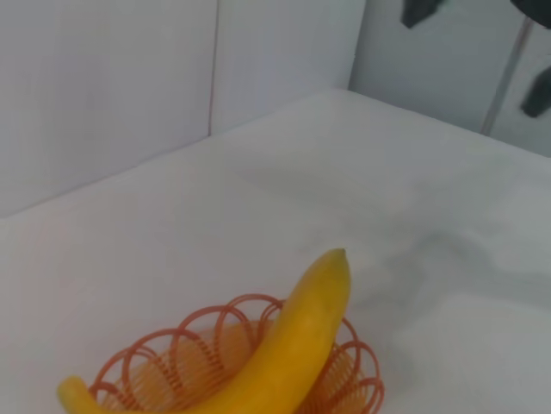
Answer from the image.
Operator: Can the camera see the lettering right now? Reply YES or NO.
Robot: NO.
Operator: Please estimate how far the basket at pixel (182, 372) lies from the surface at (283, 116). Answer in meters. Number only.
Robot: 0.525
